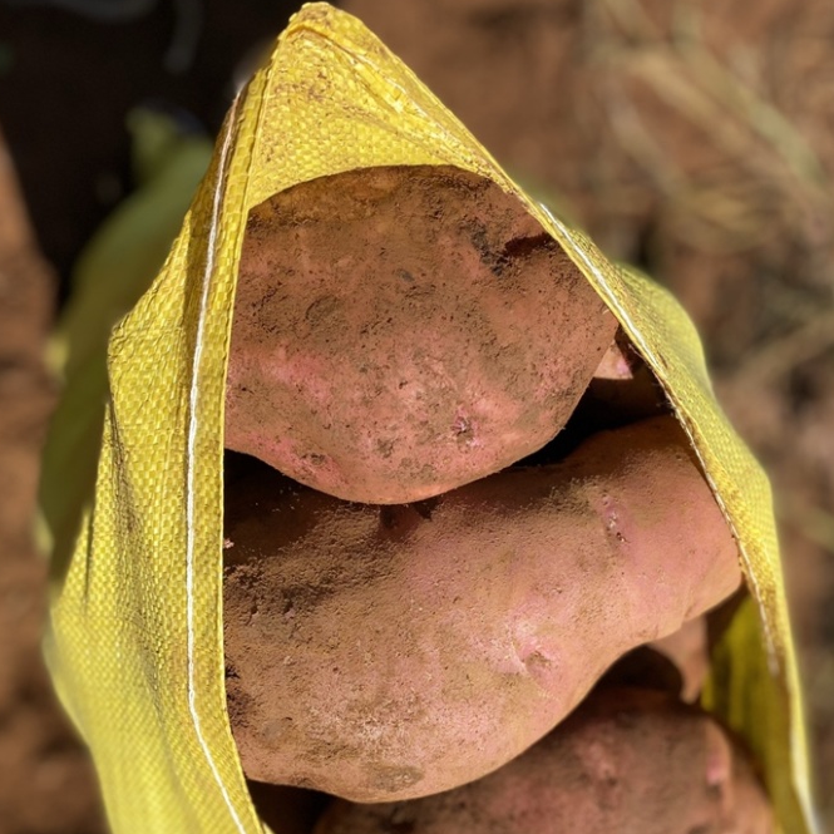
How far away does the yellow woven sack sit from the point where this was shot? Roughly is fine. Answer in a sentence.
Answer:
I'd estimate 49 cm.
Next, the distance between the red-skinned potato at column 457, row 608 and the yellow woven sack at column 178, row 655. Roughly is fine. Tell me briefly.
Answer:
9 cm or so.
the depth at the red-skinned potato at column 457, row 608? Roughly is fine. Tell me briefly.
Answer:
Roughly 51 cm from the viewpoint.
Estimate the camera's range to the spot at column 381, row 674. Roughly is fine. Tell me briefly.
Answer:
About 51 cm.
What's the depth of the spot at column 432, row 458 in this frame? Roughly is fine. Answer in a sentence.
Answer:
Its depth is about 50 cm.
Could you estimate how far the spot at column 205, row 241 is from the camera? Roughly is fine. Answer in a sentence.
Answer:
That's 47 cm.
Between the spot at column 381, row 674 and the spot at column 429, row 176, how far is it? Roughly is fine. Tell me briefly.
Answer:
approx 16 cm
